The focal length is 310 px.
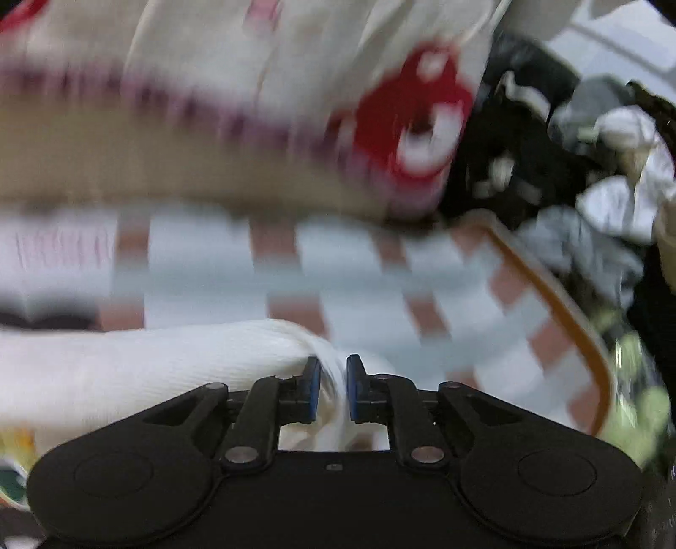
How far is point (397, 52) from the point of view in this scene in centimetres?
29.6

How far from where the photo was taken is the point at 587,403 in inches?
13.41

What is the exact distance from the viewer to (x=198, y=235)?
1.297 ft

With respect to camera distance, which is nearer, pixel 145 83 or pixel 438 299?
pixel 145 83

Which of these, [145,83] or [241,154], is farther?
[241,154]

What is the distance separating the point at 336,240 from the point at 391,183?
0.127 meters

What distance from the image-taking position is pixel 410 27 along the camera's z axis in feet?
0.890

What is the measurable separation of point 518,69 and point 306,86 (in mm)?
393

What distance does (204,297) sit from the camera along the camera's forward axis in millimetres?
337

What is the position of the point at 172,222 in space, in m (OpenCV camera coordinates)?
(-0.228, -0.097, 0.392)

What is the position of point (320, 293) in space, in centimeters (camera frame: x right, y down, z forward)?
(-1.9, 0.3, 41.2)

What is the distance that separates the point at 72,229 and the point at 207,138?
0.231m

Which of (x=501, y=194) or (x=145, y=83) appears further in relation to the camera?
(x=501, y=194)

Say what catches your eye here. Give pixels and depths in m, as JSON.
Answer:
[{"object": "checked sheet", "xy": [380, 275], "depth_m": 0.487}]

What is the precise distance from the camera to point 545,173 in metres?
0.433

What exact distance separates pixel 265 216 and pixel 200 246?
0.118 meters

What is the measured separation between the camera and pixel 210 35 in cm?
22.4

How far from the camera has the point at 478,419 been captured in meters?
0.065
